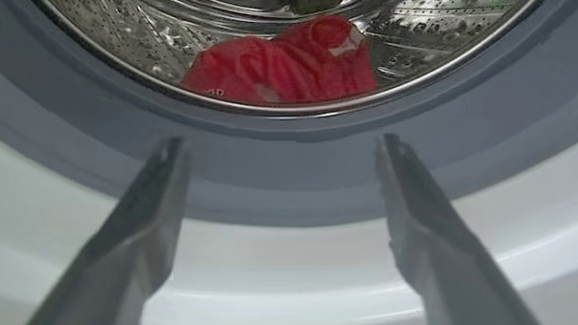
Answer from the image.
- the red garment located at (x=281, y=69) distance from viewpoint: 405 millimeters
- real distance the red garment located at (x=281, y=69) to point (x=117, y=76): 164 millimeters
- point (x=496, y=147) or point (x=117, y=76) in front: point (x=496, y=147)
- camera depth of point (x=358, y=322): 312 millimeters
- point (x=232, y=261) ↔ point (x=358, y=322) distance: 93 millimeters
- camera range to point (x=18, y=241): 257 millimeters
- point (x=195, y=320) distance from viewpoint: 302 millimeters
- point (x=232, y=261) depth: 289 millimeters
